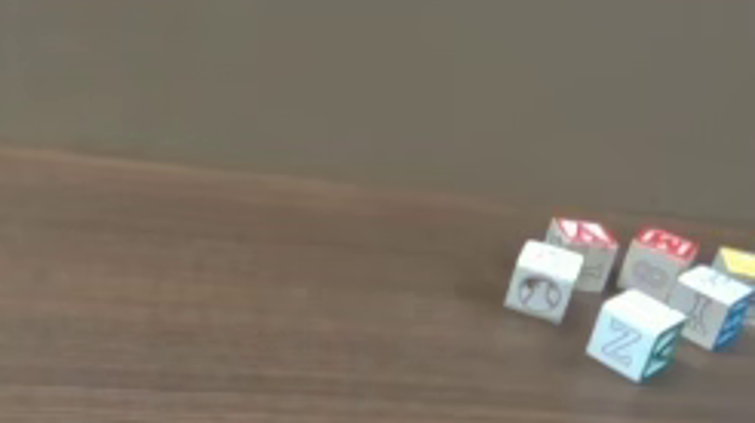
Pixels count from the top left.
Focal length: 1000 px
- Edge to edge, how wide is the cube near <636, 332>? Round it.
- 4cm.
